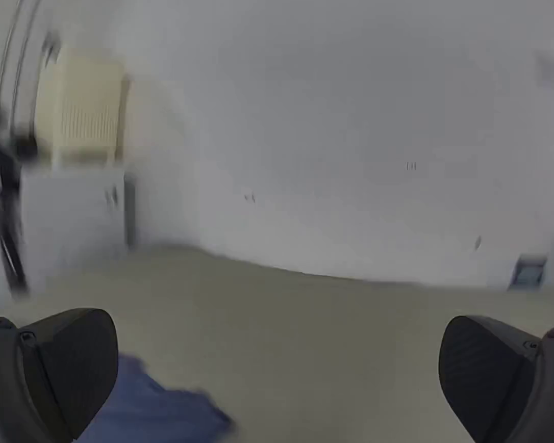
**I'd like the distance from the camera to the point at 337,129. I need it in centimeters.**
106.5 cm

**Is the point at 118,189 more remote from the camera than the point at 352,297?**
yes

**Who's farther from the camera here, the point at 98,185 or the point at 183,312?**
the point at 98,185

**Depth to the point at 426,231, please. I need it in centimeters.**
105.5 cm

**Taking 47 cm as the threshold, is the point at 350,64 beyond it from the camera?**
yes

